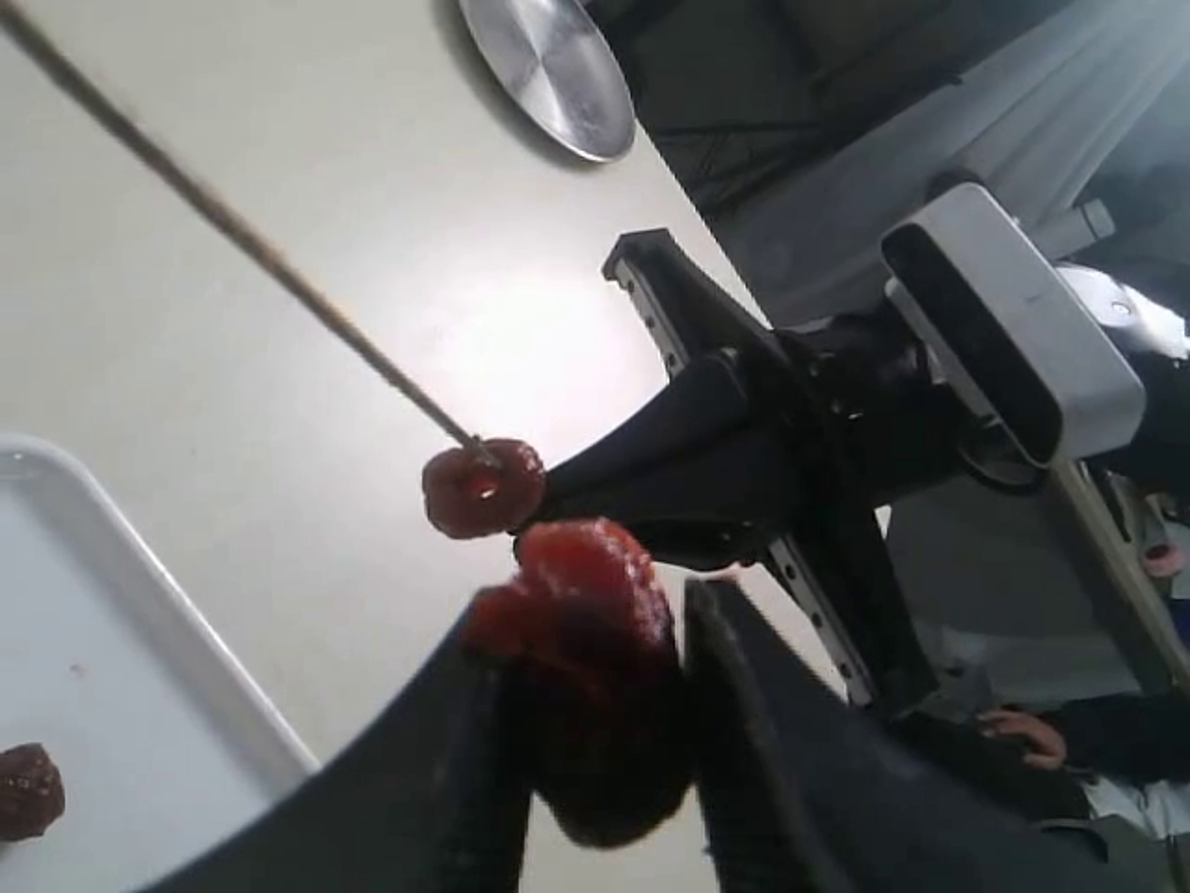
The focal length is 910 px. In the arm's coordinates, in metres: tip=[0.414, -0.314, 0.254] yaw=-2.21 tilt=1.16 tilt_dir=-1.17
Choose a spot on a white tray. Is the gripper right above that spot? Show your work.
White tray: at (171, 748)
Going straight down, the gripper lands: left of the picture
Gap right in the picture ≈ 0.077 m
Gap up in the picture ≈ 0.034 m
Picture right, in the arm's axes = (cos(yaw), sin(yaw)) = (cos(-2.21), sin(-2.21)) = (-0.597, -0.803)
Picture up, in the arm's axes = (-sin(yaw), cos(yaw)) = (0.803, -0.597)
Move = gap right × picture right + gap up × picture up = 0.077 × (-0.597, -0.803) + 0.034 × (0.803, -0.597) = (-0.019, -0.082) m
New position = tip + move = (0.414, -0.314) + (-0.019, -0.082) = (0.395, -0.396) m
Length of the move = √((-0.019)² + (-0.082)²) = 0.084 m
Lined up (within 0.02 m)? 0.084 ≥ 0.02, so no
